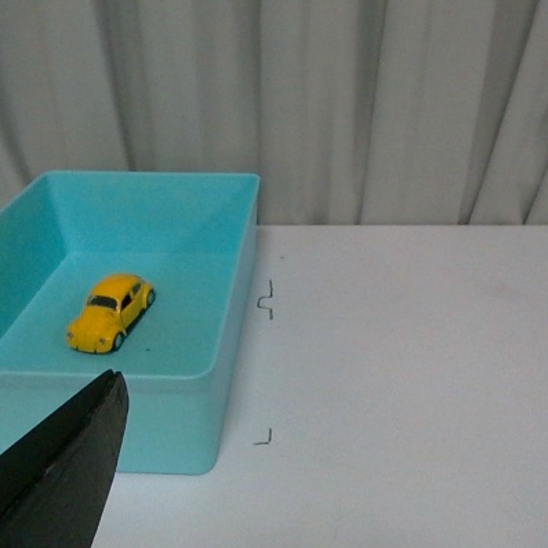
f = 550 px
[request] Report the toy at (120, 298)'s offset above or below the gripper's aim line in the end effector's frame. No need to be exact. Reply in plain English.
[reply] The gripper's vertical error to the toy at (120, 298), expressed in its own frame, is 20 centimeters down.
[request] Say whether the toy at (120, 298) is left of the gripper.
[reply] Yes
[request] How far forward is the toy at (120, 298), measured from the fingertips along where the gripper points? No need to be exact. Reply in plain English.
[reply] The gripper's remaining advance to be level with the toy at (120, 298) is 33 centimeters.
